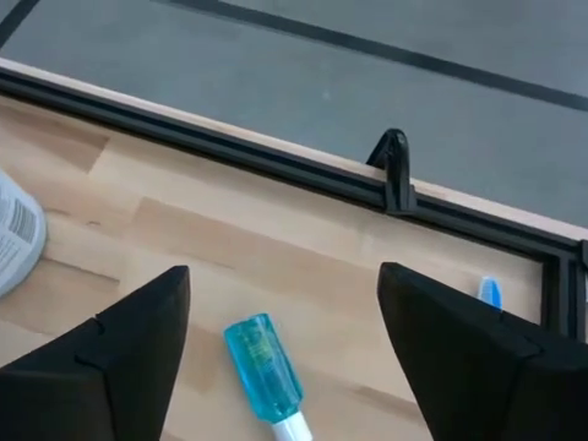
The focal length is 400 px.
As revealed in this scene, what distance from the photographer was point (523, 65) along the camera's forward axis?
5.603 ft

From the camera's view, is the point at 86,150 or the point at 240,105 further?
the point at 240,105

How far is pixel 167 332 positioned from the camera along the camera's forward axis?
0.274 feet

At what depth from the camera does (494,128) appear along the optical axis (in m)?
1.560

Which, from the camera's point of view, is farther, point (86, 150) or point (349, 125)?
point (349, 125)

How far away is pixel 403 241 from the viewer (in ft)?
1.146

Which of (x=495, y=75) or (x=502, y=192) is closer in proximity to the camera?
(x=502, y=192)

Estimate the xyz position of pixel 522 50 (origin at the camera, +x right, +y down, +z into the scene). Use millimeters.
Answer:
(944, -706, 1740)

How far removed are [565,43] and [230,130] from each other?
1969mm

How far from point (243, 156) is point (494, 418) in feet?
0.983

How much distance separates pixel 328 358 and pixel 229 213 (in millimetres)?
141

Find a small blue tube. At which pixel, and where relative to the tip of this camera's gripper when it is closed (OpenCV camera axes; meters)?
(266, 365), offset (-0.019, 0.083, 0.167)

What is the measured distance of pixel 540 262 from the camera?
35.6 centimetres

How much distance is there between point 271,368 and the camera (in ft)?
0.907

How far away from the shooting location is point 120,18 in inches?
62.64

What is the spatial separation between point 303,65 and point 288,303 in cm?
144.6

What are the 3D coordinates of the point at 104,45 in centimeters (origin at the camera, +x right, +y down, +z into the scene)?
(-76.3, -70.4, 152.7)

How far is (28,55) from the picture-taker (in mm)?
1471
